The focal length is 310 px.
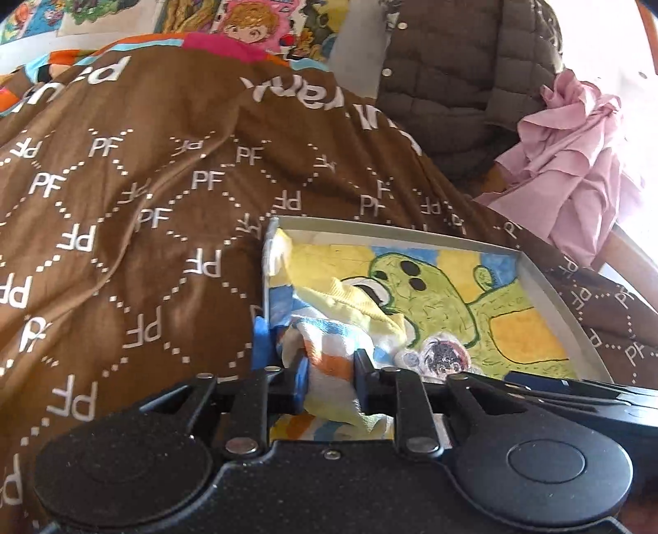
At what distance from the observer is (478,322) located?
30.0cm

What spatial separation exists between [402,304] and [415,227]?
5.92 inches

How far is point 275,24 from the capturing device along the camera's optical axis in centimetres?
61.4

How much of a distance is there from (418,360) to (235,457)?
185mm

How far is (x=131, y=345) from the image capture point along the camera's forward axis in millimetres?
175

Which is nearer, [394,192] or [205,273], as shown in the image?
[205,273]

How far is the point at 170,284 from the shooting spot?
21.1 centimetres

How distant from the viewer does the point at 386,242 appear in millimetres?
342

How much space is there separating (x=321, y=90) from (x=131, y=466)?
1.629 ft

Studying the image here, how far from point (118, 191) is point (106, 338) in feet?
0.48

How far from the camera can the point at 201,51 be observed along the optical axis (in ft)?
1.12

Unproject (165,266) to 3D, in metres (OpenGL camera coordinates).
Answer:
(-0.132, 0.014, -0.218)

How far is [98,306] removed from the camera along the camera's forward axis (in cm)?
17.6

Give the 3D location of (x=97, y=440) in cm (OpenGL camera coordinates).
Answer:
(-5.6, -3.7, -4.9)

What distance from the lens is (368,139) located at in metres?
0.41

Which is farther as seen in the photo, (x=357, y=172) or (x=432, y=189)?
(x=432, y=189)

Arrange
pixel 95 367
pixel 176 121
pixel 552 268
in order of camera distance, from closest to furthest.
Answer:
pixel 95 367 → pixel 176 121 → pixel 552 268

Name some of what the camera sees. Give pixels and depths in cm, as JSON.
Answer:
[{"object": "shallow grey box", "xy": [394, 231], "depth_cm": 33.7}, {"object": "dark quilted jacket", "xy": [452, 82], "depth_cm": 52.9}, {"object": "yellow cloth", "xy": [345, 296], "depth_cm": 24.3}, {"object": "brown blanket", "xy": [144, 214], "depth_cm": 23.2}, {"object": "pink garment", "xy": [576, 164], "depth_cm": 34.0}]
